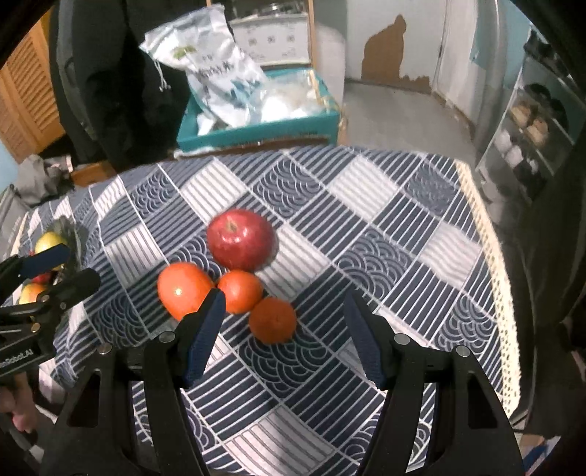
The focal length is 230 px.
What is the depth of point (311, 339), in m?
0.21
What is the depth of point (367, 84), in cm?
122.7
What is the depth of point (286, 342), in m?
0.21
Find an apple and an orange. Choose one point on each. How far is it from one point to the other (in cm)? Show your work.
Apple: pixel (241, 238), depth: about 21.3 cm
Orange: pixel (273, 319), depth: about 19.0 cm
Offset in the image plane: about 7.8 cm
Depth offset = 21.3 - 19.0 = 2.3 cm
Total distance = sqrt(offset in the image plane^2 + depth offset^2) = sqrt(7.8^2 + 2.3^2) = 8.1 cm
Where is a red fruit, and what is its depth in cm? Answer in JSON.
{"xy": [184, 286], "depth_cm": 18.8}
